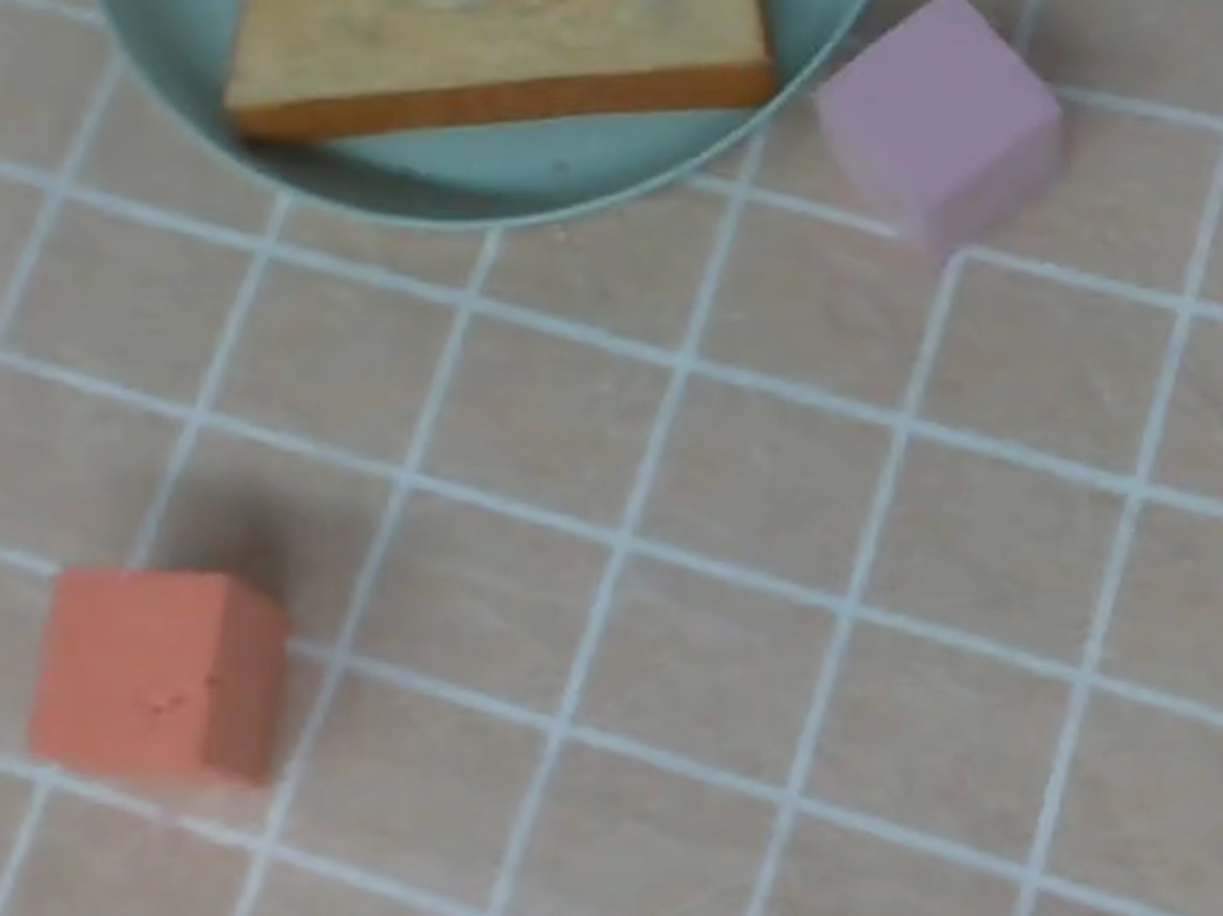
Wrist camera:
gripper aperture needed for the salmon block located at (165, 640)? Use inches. roughly 1.8 inches
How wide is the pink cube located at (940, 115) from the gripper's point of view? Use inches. roughly 1.6 inches
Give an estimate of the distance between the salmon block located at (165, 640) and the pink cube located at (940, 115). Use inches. roughly 7.0 inches
